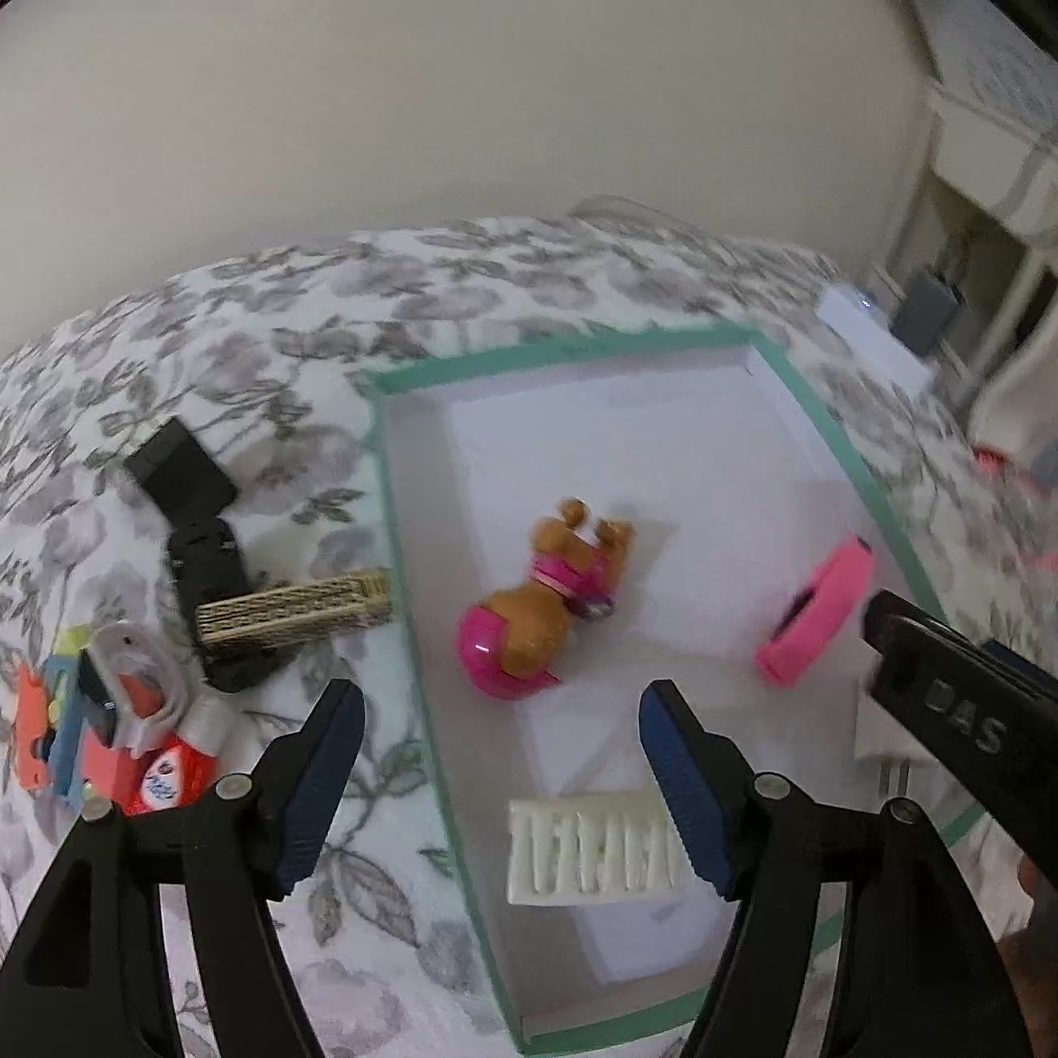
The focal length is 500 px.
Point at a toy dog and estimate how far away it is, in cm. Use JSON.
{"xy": [507, 640], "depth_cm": 15.7}
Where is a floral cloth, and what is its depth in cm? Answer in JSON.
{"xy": [380, 920], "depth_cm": 14.6}
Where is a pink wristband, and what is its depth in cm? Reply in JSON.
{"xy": [819, 611], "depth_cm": 15.4}
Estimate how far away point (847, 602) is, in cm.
15.1
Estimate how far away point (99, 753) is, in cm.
15.2
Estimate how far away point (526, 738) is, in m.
0.178
